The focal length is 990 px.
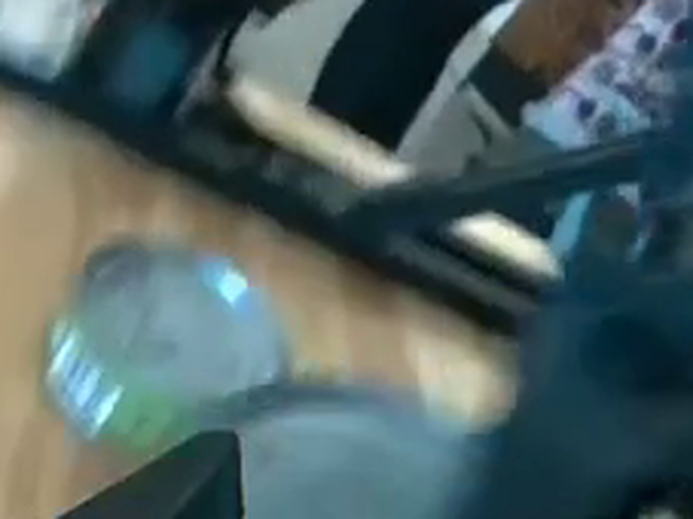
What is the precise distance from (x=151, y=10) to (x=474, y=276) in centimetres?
24.6

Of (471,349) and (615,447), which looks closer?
(615,447)

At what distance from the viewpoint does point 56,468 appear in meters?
0.315

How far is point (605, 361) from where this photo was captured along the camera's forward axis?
21.1 cm

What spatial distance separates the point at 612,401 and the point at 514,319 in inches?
15.58

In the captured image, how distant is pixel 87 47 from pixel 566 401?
0.366 meters

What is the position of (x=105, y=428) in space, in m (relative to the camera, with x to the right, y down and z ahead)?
(-0.081, 0.058, 0.338)

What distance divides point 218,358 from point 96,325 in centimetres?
4.5

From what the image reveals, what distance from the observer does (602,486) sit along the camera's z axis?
0.196m

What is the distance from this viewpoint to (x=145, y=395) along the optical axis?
0.332m

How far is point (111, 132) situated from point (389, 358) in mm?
178

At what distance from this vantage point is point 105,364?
332 millimetres

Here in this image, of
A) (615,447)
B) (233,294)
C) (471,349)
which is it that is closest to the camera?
(615,447)

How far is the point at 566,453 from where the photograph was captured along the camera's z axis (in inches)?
7.91

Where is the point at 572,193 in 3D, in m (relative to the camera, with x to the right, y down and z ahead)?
(0.123, -0.035, 0.534)

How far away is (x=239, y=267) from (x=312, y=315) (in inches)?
1.68

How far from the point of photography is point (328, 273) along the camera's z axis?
53.1 cm

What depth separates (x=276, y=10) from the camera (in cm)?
47.4

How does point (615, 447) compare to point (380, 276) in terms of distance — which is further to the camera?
point (380, 276)

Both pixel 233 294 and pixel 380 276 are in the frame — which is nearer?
pixel 233 294

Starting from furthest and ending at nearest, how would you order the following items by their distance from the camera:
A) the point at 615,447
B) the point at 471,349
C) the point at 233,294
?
the point at 471,349, the point at 233,294, the point at 615,447

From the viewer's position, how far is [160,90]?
0.498 metres

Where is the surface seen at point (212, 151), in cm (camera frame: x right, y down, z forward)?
(-6.8, -5.5, 51.9)
